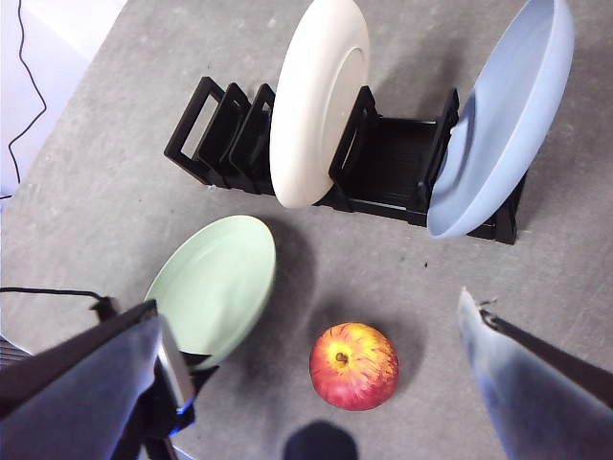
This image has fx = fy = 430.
- please estimate depth for the cream plate seen at (316,96)
In centimetres, please. Roughly is fine. Answer in a sentence.
- The camera is 34 centimetres from the cream plate seen at (316,96).
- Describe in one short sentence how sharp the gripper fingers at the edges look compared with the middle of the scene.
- The gripper fingers look blurry, while the middle of the scene is fairly sharp.
- you need to point at the cream plate seen at (316,96) - up or down in your camera picture? Answer in a sentence.
- Shift up, then it points at the cream plate seen at (316,96).
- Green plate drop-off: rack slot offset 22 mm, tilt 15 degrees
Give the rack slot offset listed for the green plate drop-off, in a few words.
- 22 mm
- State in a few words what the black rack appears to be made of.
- Black plastic or coated metal
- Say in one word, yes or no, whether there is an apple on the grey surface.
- Yes
